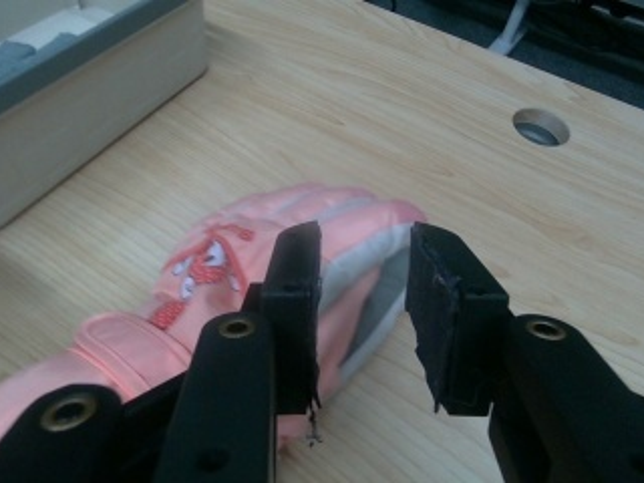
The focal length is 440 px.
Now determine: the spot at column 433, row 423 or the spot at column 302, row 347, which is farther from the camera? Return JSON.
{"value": "spot at column 433, row 423"}
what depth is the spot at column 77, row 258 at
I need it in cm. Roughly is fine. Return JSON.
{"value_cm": 28}
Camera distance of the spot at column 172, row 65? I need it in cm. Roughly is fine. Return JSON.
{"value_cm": 34}
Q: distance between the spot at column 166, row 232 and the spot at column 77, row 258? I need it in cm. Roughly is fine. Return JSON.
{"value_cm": 6}
